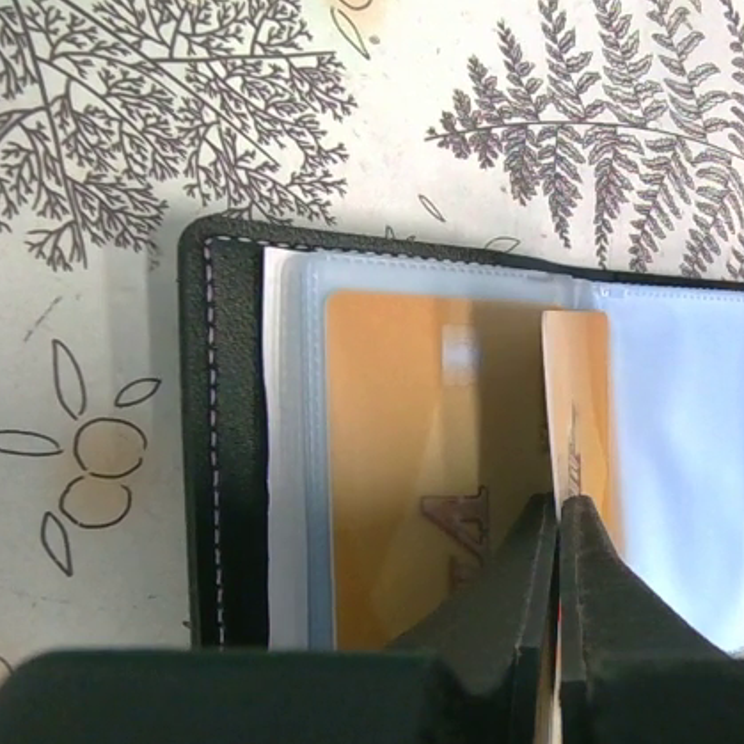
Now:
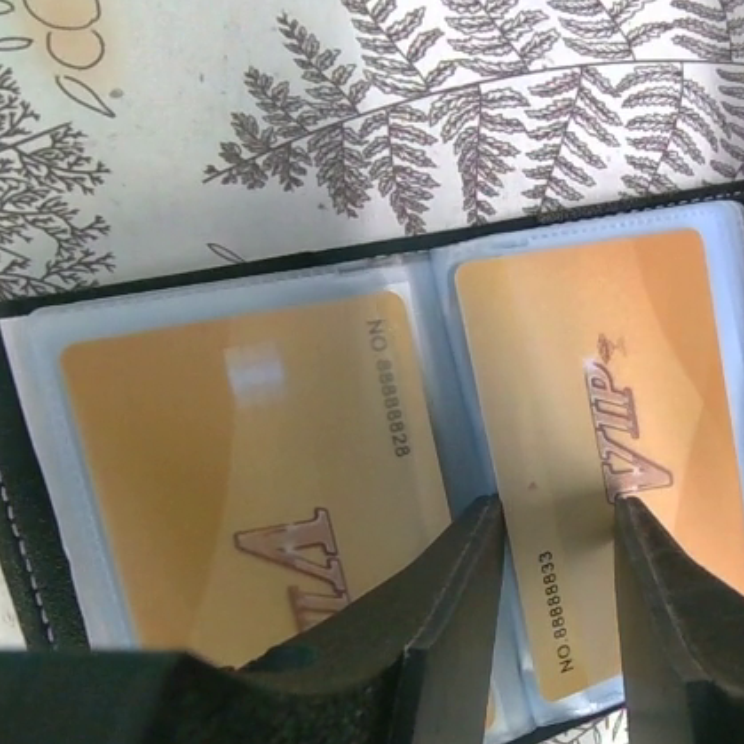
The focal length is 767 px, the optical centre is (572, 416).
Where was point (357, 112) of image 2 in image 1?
[538, 120]
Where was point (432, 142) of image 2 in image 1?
[582, 162]
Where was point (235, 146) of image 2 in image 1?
[452, 117]
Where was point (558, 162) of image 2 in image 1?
[654, 205]
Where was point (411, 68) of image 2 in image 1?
[577, 97]
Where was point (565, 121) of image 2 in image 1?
[662, 174]
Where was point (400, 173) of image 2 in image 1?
[558, 179]
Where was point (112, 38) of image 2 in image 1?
out of view
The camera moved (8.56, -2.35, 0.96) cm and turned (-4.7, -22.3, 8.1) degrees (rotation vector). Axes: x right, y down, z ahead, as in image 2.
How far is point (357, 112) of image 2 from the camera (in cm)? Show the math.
Match in image 1: (538, 120)
Lens distortion: small
Without the rotation = (538, 120) rotated by (4.7, 22.3, -8.1) degrees = (799, 13)
Shift in x = 799 - 357 = 442 px
Pixels from centre = 799 - 572 = 227 px
Depth = (focal length * move right - pixels from centre * move ahead) / shift = (767 * 8.56 - 227 * 0.96) / 442 = (6565.52 - 217.92) / 442 = 6347.6 / 442 = 14.4 cm
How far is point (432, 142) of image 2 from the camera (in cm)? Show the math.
Match in image 1: (582, 162)
Lens distortion: small
Without the rotation = (582, 162) rotated by (4.7, 22.3, -8.1) degrees = (856, 45)
Shift in x = 856 - 432 = 424 px
Pixels from centre = 856 - 572 = 284 px
Depth = (focal length * move right - pixels from centre * move ahead) / shift = (767 * 8.56 - 284 * 0.96) / 424 = (6565.52 - 272.64) / 424 = 6292.88 / 424 = 14.8 cm
